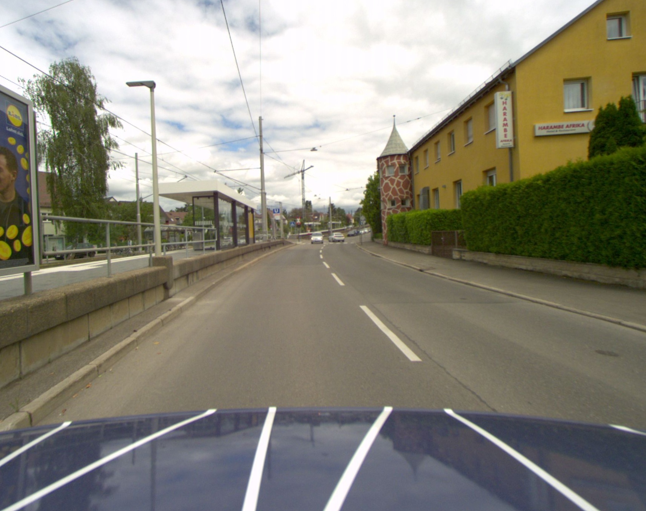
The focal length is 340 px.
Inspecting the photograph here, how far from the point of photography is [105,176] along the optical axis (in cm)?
2182

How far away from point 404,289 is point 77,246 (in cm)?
2070

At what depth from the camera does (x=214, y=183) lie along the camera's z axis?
12.2 meters

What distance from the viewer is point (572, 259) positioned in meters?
10.1

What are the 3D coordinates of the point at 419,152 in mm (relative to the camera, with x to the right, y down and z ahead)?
(7791, -8686, 29795)

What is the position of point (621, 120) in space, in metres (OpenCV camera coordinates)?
(9.53, -4.43, 12.52)

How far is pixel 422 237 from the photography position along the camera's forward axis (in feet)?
71.8

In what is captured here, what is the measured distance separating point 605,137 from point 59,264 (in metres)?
15.9

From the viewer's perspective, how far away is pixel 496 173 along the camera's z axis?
61.6 ft

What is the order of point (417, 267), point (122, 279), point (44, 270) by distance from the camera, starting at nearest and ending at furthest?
point (44, 270) < point (122, 279) < point (417, 267)

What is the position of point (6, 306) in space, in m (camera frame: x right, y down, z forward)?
(-3.82, 0.62, 3.63)

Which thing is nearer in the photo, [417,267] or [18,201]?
[18,201]

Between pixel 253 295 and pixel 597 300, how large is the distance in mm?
7661

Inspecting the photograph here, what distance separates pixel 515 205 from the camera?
1189 cm

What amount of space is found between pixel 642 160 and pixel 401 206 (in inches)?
944

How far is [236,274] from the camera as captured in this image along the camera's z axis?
13009 millimetres

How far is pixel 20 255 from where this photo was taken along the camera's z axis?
315cm

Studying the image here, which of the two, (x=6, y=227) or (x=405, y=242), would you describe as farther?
(x=405, y=242)

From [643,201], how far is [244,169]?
25832mm

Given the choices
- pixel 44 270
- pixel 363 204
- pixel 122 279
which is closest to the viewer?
pixel 44 270

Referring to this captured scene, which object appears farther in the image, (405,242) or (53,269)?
(405,242)

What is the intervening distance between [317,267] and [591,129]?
13023 millimetres

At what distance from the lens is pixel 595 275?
9.55 metres
